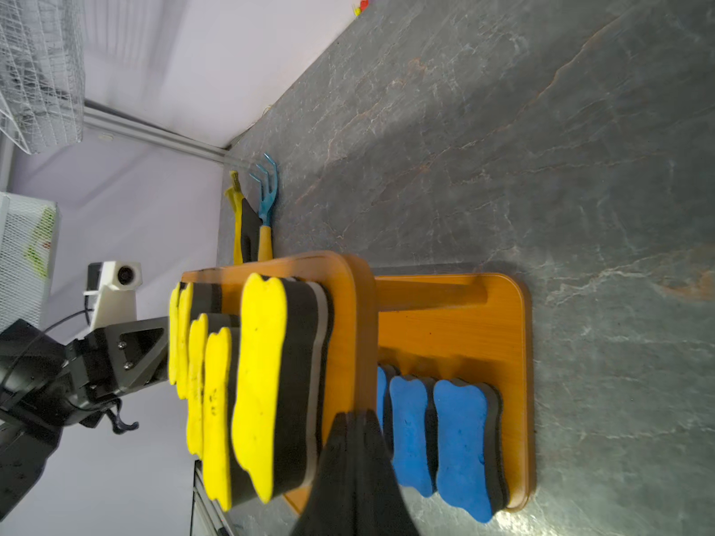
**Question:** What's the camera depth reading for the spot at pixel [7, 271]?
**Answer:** Maybe 45.7 centimeters.

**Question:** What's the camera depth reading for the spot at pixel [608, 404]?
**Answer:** Maybe 16.4 centimeters.

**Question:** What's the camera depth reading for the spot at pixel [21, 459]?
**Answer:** Maybe 28.9 centimeters.

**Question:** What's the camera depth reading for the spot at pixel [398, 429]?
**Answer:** Maybe 20.4 centimeters.

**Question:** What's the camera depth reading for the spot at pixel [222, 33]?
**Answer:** Maybe 42.8 centimeters.

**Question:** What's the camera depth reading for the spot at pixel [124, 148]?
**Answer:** Maybe 65.5 centimeters.

